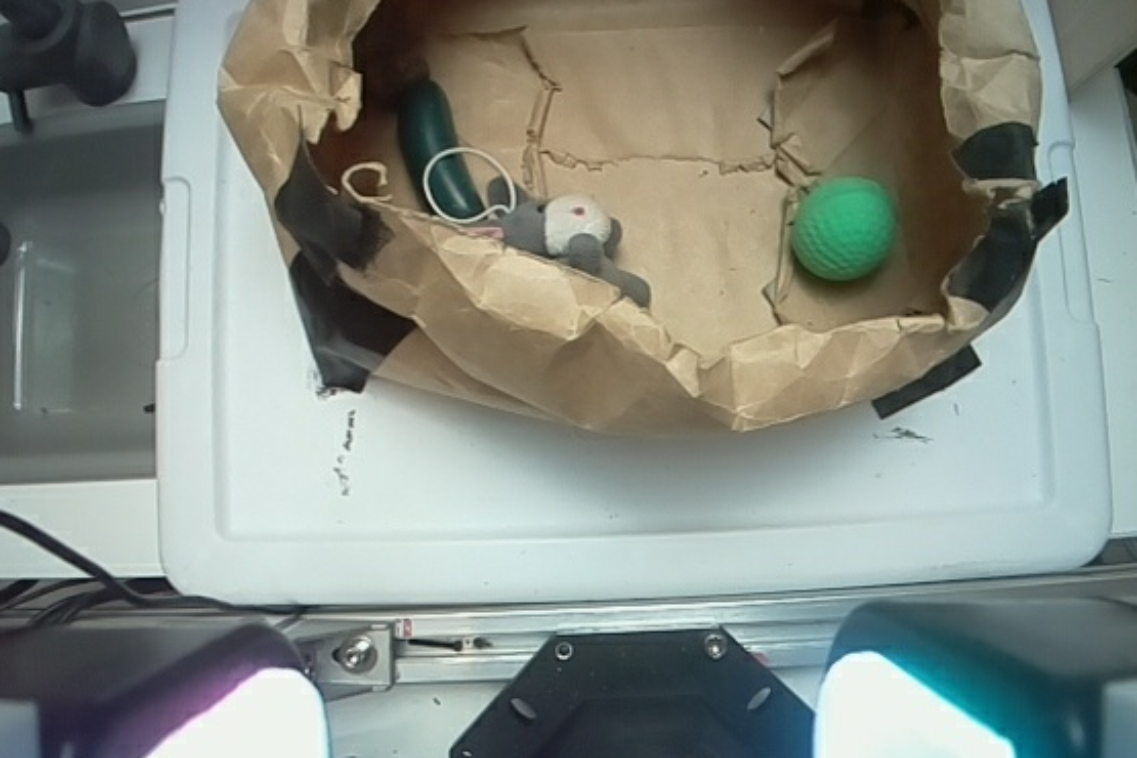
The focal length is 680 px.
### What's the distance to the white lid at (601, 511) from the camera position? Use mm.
~292 millimeters

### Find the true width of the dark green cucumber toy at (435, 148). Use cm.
~2.4 centimeters

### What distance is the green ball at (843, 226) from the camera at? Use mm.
~270 millimeters

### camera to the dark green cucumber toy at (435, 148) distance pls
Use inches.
~10.9 inches

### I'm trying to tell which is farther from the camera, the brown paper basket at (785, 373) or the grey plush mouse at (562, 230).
the grey plush mouse

